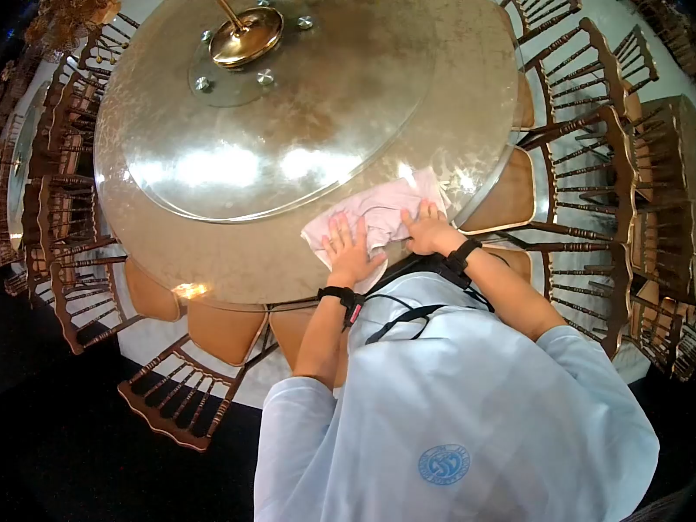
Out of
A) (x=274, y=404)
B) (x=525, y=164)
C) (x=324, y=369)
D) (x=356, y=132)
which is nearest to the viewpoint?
(x=274, y=404)

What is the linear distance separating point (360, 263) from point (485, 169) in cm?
37.2

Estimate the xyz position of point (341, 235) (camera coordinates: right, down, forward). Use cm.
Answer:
(-1.5, -5.4, 58.3)

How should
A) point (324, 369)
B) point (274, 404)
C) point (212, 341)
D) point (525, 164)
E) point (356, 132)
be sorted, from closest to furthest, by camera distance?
point (274, 404)
point (324, 369)
point (356, 132)
point (525, 164)
point (212, 341)

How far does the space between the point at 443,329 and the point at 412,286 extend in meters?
0.166

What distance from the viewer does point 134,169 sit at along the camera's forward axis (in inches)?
22.46

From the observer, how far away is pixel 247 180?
0.588m

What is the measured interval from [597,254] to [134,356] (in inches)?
126.20

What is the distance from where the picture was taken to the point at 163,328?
4.458 feet

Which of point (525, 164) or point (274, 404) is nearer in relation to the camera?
point (274, 404)

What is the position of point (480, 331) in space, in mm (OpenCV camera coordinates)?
(171, 93, 311)

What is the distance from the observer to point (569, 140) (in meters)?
1.153

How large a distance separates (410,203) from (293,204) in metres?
0.262

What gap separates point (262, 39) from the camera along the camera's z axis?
1.652 feet

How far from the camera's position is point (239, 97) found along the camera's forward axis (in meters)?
0.564

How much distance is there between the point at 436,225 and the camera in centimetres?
44.8

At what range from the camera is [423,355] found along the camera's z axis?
32.2cm

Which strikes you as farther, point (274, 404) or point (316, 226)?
point (316, 226)

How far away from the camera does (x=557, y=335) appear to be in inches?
9.69

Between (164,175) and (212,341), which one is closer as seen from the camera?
(164,175)

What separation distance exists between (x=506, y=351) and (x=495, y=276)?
5.20 inches

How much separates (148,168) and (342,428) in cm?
78.7

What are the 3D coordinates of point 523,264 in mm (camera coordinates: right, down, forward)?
(674, 19, 872)
